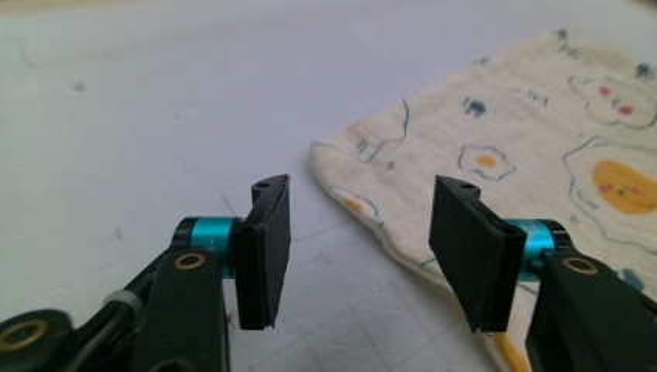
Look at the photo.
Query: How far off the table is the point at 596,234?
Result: 0.0 inches.
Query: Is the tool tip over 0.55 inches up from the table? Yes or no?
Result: Yes.
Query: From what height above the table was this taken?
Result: 4.9 inches.
